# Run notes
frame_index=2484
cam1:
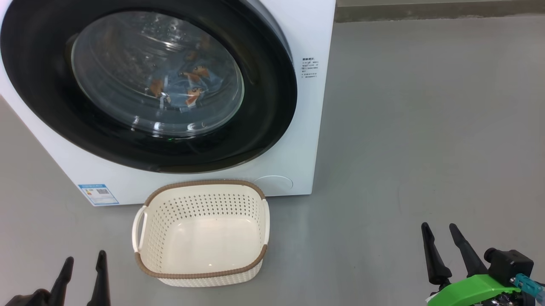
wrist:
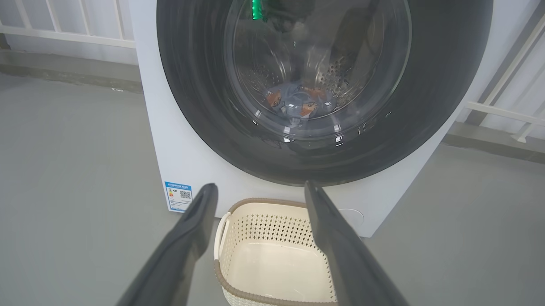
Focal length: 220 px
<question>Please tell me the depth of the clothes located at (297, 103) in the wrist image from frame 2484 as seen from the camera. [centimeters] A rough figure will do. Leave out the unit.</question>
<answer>43</answer>
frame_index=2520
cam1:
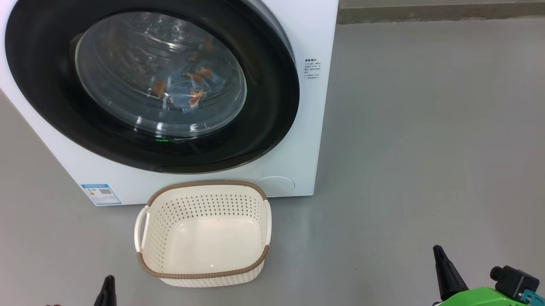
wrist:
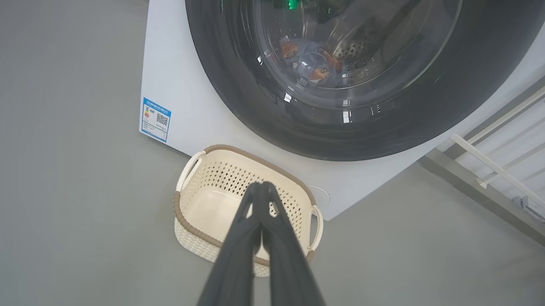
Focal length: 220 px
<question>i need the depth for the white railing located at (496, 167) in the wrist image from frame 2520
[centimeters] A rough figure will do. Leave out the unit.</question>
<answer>123</answer>
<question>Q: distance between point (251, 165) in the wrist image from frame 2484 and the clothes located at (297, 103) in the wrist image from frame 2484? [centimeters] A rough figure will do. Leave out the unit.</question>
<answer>16</answer>
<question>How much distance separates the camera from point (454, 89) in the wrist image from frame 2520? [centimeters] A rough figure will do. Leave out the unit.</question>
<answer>30</answer>
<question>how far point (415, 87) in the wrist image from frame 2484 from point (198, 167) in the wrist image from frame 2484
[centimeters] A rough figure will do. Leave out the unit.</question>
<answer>43</answer>
